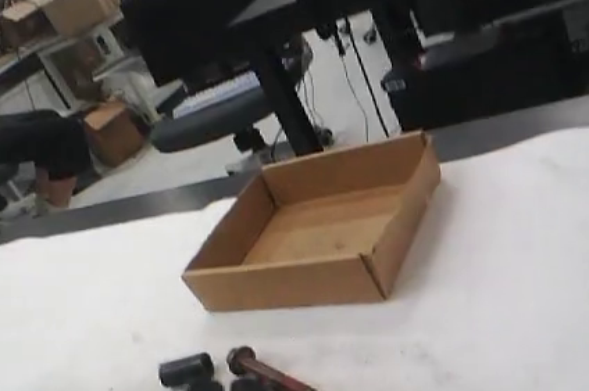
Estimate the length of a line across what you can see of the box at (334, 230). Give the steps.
True size ~ 17.6 cm
Endpoints: (192, 261), (423, 211)
Size in the image = sqrt((423 - 192)**2 + (261 - 211)**2) = 236 px
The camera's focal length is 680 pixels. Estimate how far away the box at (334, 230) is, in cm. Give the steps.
Distance = focal length * true size / size in the image = 680 * 17.6 / 236 = 50.7 cm
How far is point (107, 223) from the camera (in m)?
0.794
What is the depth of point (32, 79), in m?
3.675
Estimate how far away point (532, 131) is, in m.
0.529
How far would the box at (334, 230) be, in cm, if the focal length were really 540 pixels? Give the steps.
Distance = focal length * true size / size in the image = 540 * 17.6 / 236 = 40.3 cm
